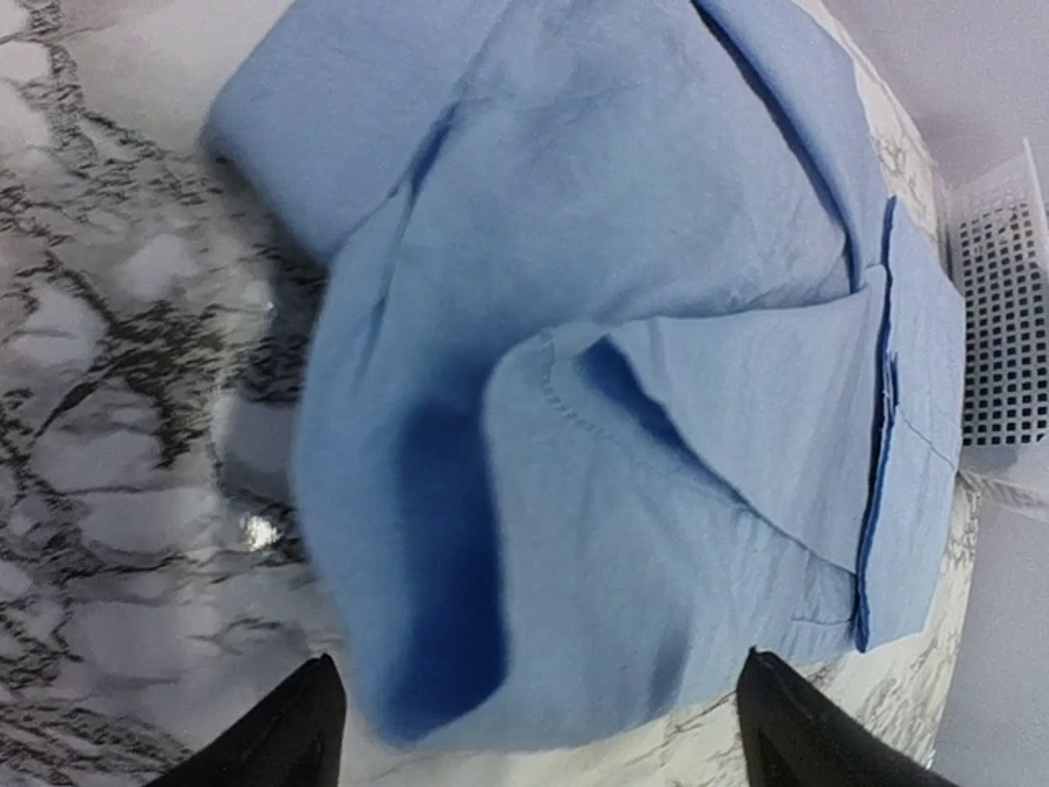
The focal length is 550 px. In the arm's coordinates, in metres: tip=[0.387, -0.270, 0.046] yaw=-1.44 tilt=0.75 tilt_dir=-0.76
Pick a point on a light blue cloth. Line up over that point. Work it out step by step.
Light blue cloth: at (625, 446)
Going straight down, the gripper lands at: (466, 643)
Error right in the image ≈ 0.044 m
Error up in the image ≈ 0.043 m
Image right, in the arm's axes = (cos(yaw), sin(yaw)) = (cos(-1.44), sin(-1.44)) = (0.130, -0.991)
Image up, in the arm's axes = (-sin(yaw), cos(yaw)) = (0.991, 0.130)
Move = error right × image right + error up × image up = 0.044 × (0.130, -0.991) + 0.043 × (0.991, 0.130) = (0.048, -0.038) m
New position = tip + move = (0.387, -0.270) + (0.048, -0.038) = (0.435, -0.308) m
Length of the move = √(0.048² + (-0.038)²) = 0.061 m
Lined up before the move (within 0.02 m)? 0.061 ≥ 0.02, so no
